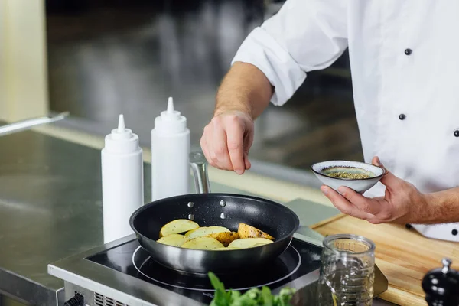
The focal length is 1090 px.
The estimated depth of the spot at pixel (x=285, y=73) from the camera is 2.41 m.
The white squeeze bottle at (x=121, y=180) lies at roughly 1.96 m from the camera.
The real-world distance between the frying pan at (x=213, y=216) and the bottle cap at (x=122, y=139) is approximately 0.21 m.
In camera coordinates, the frying pan at (x=213, y=216) has a depth of 1.95 m.
The range from the camera to the sliced potato at (x=206, y=231) is 1.86 m.
From the viewpoint of this photo, the small white bowl is 1.87 m away.
The bottle cap at (x=122, y=139) has a depth from the camera of 1.95 m.
